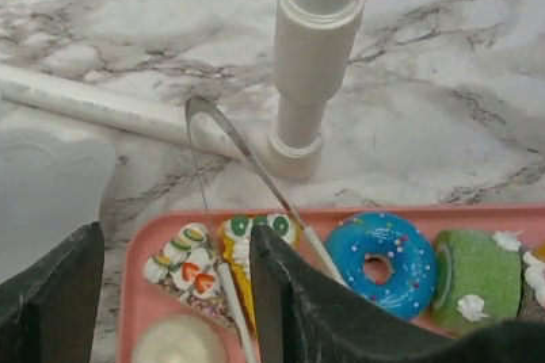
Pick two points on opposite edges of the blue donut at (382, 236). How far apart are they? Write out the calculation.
Physical span ≈ 6.4 cm
Edges: (334, 229), (436, 288)
Span in the image = √((436 − 334)² + (288 − 229)²) = 118 px
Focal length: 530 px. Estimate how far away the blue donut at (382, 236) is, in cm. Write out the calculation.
Depth = focal length × physical span ÷ span in the image = 530 × 6.4 ÷ 118 = 28.7 cm
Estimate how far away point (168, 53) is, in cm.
41.4
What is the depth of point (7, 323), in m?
0.084
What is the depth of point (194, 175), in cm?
37.3
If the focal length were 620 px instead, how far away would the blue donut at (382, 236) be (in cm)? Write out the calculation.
Depth = focal length × physical span ÷ span in the image = 620 × 6.4 ÷ 118 = 33.6 cm
